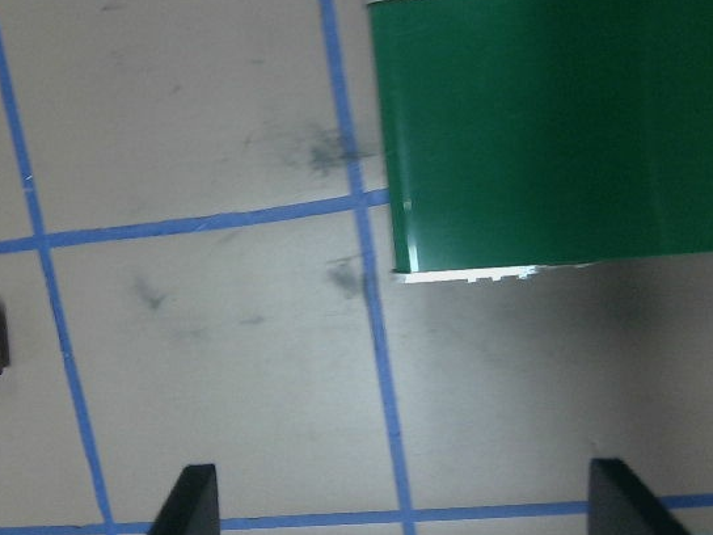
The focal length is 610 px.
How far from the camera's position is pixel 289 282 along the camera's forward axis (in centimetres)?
43.4

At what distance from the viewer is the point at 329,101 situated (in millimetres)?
405

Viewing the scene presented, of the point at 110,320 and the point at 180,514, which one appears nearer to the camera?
the point at 180,514

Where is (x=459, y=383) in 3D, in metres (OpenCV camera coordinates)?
(0.073, 0.082, 0.431)

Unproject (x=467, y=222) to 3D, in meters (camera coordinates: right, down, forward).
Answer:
(0.062, -0.025, 0.338)

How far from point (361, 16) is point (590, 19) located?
14.7 centimetres

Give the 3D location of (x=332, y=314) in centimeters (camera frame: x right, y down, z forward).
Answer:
(-1.7, 3.3, 43.4)

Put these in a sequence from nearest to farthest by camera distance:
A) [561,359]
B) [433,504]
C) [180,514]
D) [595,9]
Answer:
1. [180,514]
2. [595,9]
3. [561,359]
4. [433,504]

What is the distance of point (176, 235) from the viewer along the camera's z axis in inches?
17.25

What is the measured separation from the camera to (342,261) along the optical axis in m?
0.425

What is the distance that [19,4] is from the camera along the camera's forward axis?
1.381ft

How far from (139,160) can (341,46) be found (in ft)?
0.539

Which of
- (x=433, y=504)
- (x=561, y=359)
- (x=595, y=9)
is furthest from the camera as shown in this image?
(x=433, y=504)

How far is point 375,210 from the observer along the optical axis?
1.362 ft

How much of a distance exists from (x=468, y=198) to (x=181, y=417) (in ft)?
0.919

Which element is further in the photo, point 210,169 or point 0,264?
point 0,264

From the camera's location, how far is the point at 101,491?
19.20 inches

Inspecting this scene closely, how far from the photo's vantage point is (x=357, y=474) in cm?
45.5

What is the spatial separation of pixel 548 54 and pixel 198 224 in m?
0.257

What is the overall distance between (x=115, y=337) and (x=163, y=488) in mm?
126

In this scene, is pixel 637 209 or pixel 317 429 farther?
pixel 317 429

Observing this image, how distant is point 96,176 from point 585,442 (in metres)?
0.397

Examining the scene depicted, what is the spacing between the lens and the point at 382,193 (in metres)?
0.412
